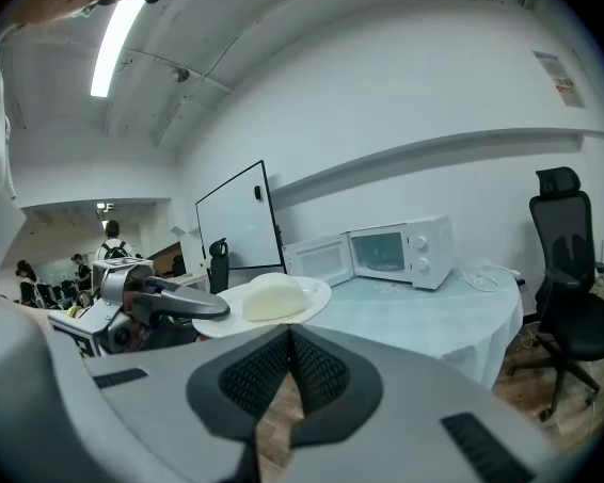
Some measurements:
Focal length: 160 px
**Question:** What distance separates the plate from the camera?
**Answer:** 18.7 centimeters

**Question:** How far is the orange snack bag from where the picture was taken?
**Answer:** Orange snack bag not found

